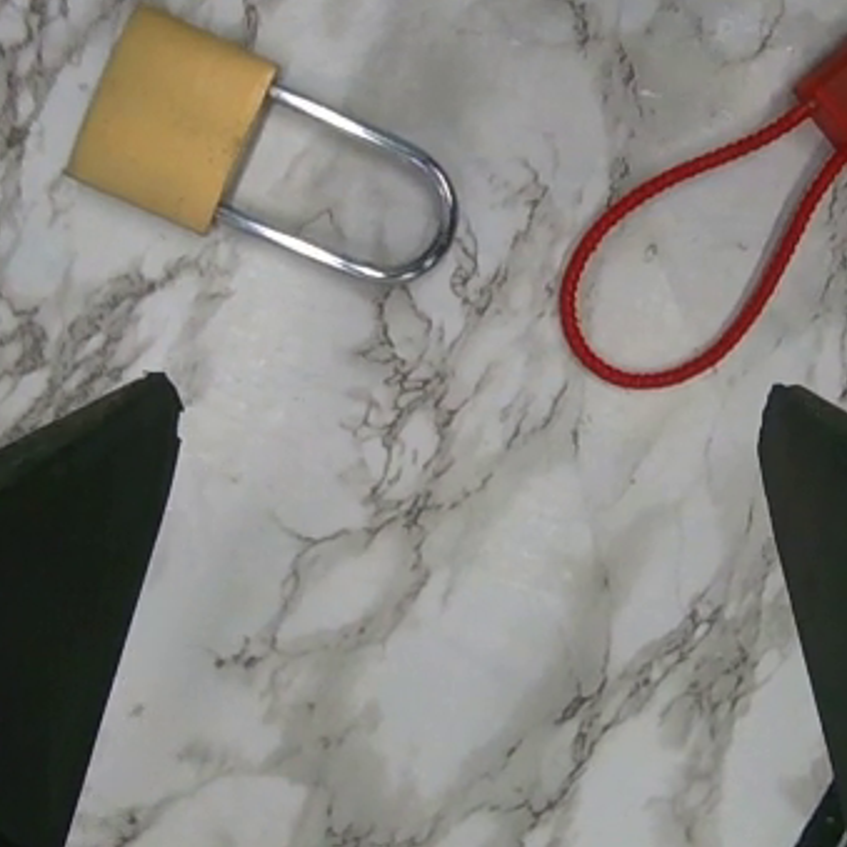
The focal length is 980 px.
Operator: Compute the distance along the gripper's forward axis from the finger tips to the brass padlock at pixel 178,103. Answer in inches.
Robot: 5.8 in
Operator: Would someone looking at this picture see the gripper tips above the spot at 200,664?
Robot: yes
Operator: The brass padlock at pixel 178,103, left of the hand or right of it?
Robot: left
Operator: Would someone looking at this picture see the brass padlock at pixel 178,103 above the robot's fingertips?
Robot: yes
